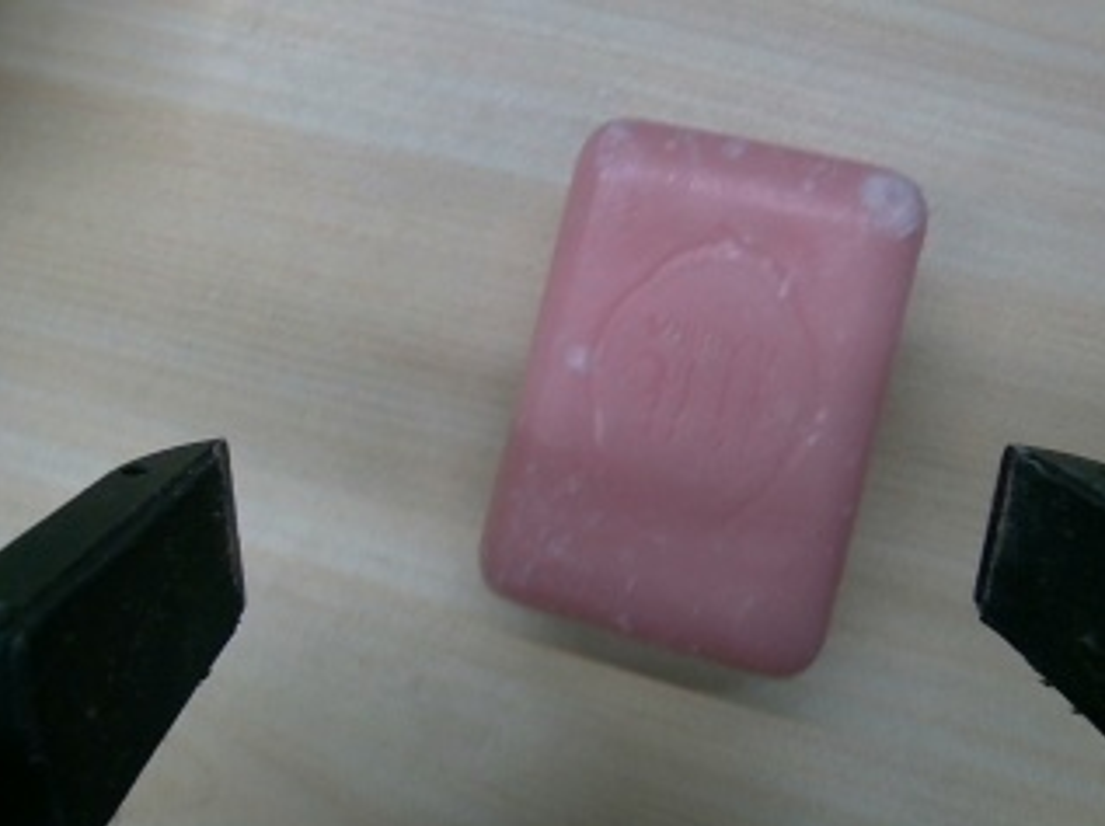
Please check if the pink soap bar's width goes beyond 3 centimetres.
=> Yes.
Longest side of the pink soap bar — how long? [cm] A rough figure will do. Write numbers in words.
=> Seven centimetres.
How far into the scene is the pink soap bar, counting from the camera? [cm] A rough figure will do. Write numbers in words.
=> Eleven centimetres.
